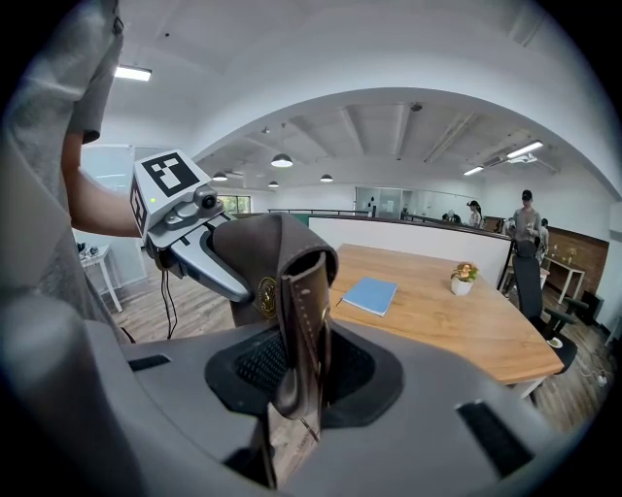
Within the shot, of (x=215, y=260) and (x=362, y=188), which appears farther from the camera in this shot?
(x=362, y=188)

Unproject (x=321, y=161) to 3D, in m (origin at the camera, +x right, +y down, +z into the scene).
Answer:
(0.438, -3.925, 6.199)

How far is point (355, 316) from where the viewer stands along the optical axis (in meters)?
0.41

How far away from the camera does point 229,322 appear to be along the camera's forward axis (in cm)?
126.2

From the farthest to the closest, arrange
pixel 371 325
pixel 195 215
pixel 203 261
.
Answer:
pixel 371 325 → pixel 195 215 → pixel 203 261

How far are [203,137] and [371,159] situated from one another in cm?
622.7

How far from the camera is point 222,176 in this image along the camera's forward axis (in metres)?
4.52

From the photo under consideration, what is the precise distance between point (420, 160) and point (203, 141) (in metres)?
7.50

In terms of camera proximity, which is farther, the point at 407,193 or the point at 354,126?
the point at 407,193

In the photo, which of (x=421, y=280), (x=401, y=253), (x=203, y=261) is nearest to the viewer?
(x=203, y=261)

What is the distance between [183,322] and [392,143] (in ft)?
24.02

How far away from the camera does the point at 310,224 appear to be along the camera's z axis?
1396 millimetres

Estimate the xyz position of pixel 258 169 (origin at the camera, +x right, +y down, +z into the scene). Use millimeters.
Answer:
(-2395, -3462, 5907)

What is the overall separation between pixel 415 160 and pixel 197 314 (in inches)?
322.05

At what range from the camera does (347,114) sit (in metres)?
3.00

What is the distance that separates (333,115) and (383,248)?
4188mm

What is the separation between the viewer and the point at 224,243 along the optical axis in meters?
0.13

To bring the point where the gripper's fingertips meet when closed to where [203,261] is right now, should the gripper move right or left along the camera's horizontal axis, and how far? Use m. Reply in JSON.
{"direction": "left", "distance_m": 0.098}

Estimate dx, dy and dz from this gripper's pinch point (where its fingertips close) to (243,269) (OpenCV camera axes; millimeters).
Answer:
(-55, -32, 19)

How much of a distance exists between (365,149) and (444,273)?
6373mm

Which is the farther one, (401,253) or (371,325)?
(401,253)

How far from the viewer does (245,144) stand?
4.23 m

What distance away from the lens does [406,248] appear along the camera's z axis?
1.05 metres

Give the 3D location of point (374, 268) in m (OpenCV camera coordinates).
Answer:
(0.342, 0.118, 0.758)

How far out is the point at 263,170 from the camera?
6112mm

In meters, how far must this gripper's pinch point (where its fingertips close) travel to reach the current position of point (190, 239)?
0.14

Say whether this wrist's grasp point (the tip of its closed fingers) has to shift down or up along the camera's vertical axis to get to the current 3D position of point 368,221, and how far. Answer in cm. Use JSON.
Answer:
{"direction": "up", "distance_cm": 25.8}
